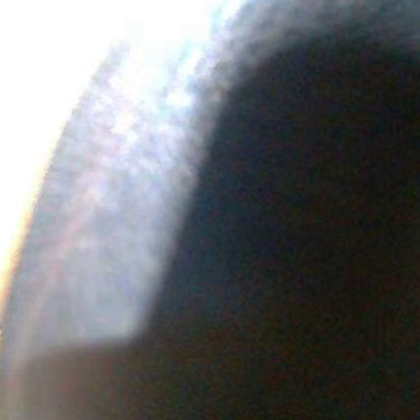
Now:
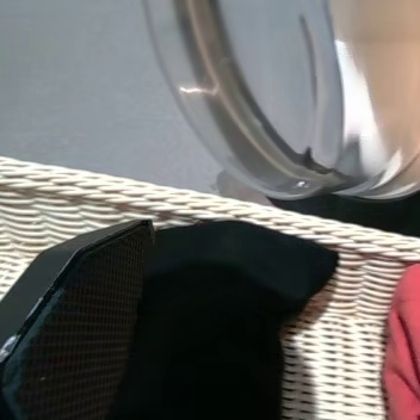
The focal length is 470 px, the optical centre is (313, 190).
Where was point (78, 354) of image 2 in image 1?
on the gripper
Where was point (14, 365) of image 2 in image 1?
on the gripper
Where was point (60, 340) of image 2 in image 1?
on the gripper
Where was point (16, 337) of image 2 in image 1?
on the gripper
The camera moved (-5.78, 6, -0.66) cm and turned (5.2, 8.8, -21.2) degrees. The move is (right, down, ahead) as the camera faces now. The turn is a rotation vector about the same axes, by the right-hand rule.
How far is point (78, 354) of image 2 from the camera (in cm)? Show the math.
Match in image 1: it moves with the camera, so can't triangulate
Depth ~ 7.2 cm
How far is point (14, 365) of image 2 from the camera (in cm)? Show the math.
Match in image 1: it moves with the camera, so can't triangulate
Depth ~ 5.7 cm
